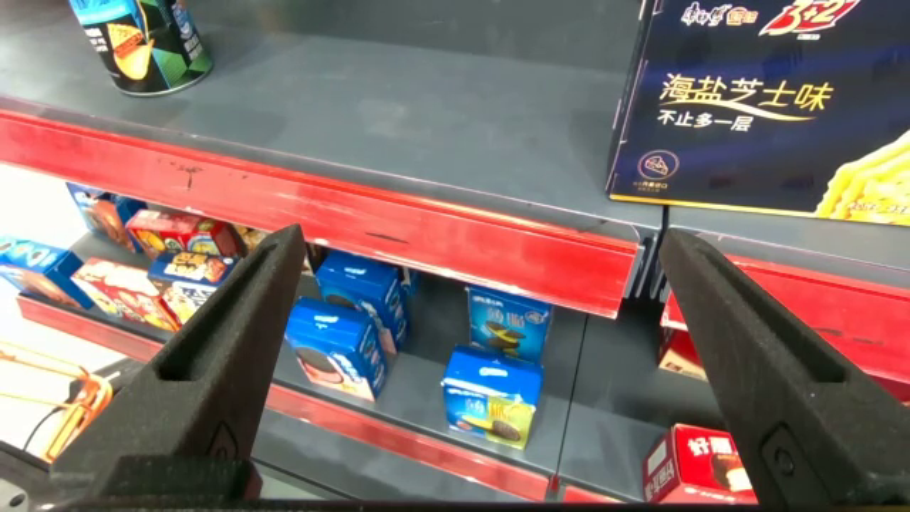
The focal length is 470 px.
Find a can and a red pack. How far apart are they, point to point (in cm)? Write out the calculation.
Can: at (140, 30), depth ≈ 28.8 cm
Red pack: at (165, 232), depth ≈ 57.6 cm
Offset across the image ≈ 19.8 cm
Depth offset = 57.6 - 28.8 = 28.8 cm
Straight-line distance = √(offset across the image² + depth offset²) = √(19.8² + 28.8²) = 34.9 cm
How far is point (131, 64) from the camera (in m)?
0.30
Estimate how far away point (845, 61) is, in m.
0.16
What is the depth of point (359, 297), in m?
0.53
